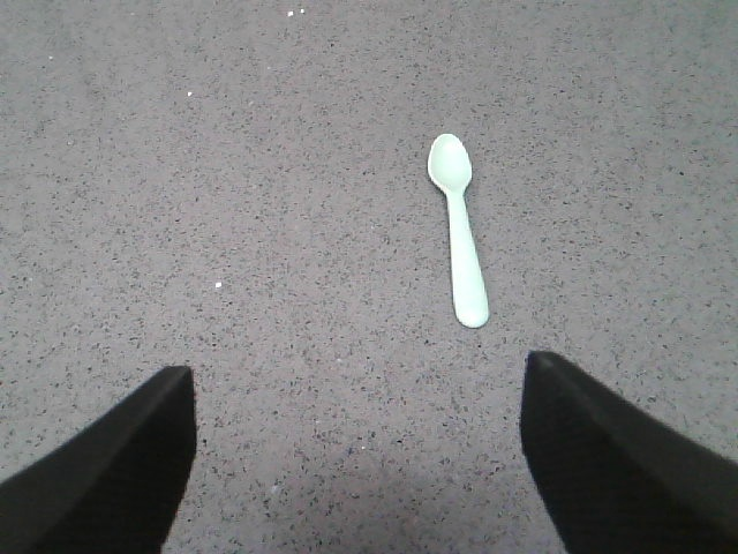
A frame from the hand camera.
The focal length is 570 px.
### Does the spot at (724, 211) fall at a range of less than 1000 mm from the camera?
yes

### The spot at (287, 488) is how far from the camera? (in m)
approx. 0.319 m

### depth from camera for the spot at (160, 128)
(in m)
approx. 0.463 m

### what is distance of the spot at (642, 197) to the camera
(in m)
approx. 0.427 m

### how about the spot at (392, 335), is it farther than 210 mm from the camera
yes

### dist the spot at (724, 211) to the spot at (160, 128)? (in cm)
approx. 43.5 cm

